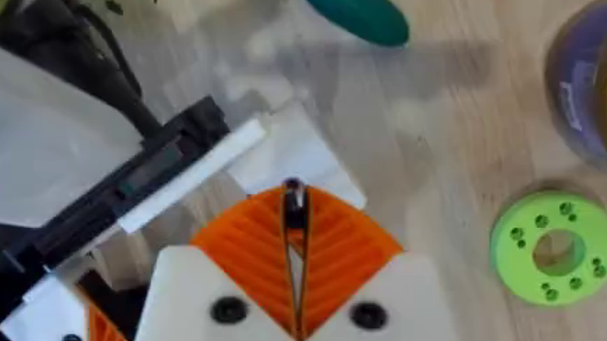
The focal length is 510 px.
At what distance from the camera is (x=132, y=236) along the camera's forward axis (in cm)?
41.7

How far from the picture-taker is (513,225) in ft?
1.250

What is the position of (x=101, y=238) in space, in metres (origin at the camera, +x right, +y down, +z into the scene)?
(-0.095, 0.032, 0.236)

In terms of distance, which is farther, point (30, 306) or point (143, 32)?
point (143, 32)

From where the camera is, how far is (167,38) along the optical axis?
0.380 metres

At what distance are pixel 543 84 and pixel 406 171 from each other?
11.5 cm

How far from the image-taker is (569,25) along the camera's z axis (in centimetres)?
35.0

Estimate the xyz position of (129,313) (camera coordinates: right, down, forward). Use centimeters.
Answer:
(-9.0, 7.4, 26.0)

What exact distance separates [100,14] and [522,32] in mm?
306

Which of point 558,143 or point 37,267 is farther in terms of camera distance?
point 558,143

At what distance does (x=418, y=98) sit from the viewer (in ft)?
1.253

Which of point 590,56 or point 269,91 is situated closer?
point 590,56

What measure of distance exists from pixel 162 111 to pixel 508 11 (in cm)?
26.2

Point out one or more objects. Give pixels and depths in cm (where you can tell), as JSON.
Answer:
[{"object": "dark green vegetable", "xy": [350, 0], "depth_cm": 34.0}, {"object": "lime-green disc", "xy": [554, 245], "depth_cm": 40.0}, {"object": "small dark screw", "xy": [294, 206]}, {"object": "bucket", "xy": [572, 77], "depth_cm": 32.5}]

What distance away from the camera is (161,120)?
39.4 cm

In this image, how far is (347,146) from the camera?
0.392 metres

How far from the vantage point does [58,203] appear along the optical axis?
194mm
